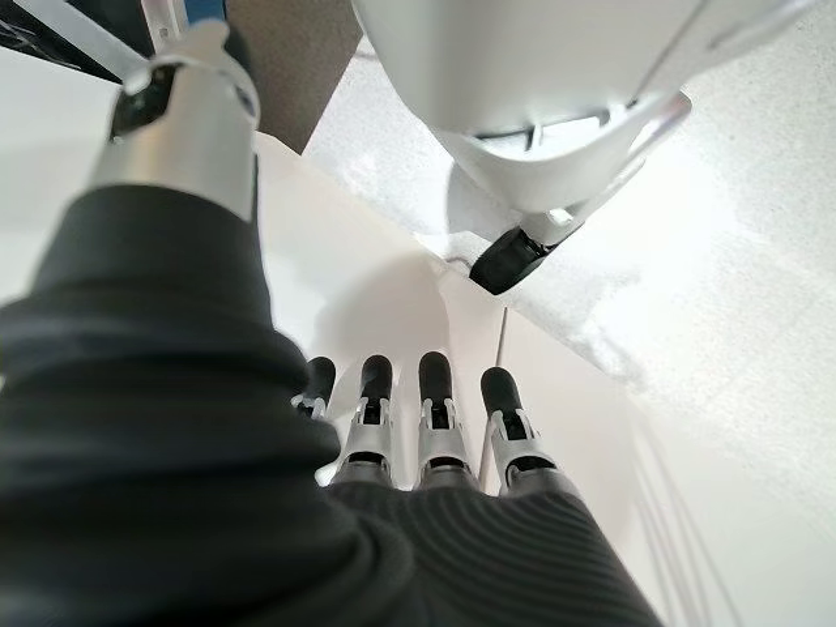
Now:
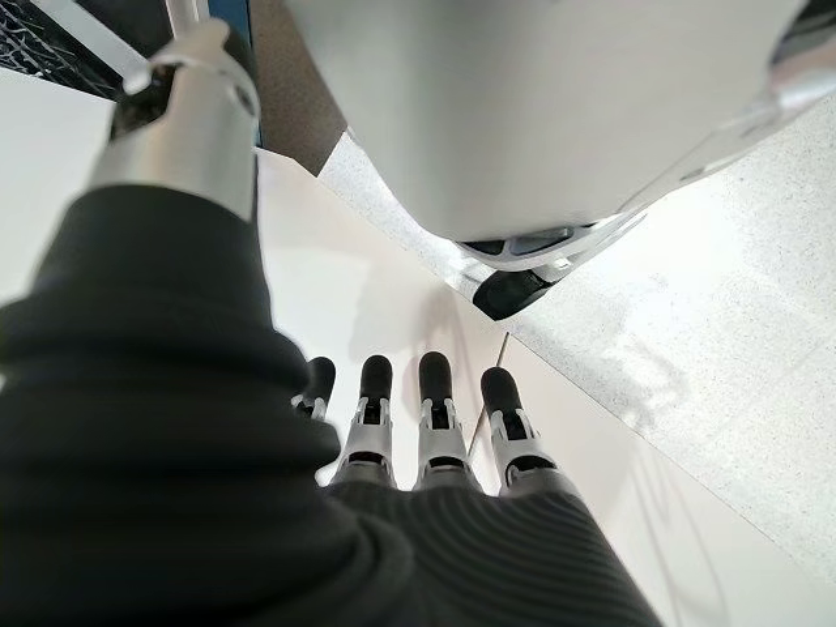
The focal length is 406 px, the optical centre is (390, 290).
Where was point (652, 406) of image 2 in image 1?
[651, 371]
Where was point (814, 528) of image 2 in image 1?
[815, 482]
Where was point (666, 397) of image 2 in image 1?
[665, 361]
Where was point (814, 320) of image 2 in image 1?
[808, 276]
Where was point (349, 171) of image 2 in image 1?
[333, 149]
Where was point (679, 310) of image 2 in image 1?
[675, 273]
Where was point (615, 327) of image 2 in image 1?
[612, 294]
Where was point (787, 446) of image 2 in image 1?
[785, 402]
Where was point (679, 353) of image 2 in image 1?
[676, 317]
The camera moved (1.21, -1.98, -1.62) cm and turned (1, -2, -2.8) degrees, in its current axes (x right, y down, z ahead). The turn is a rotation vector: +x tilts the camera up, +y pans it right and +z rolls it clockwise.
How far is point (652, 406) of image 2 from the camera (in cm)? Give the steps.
Same point in image 1: (651, 371)
Lens distortion: too large to triangulate
Depth ≈ 56.9 cm
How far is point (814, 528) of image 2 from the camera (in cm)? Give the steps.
Same point in image 1: (815, 482)
Lens distortion: too large to triangulate
Depth ≈ 52.7 cm
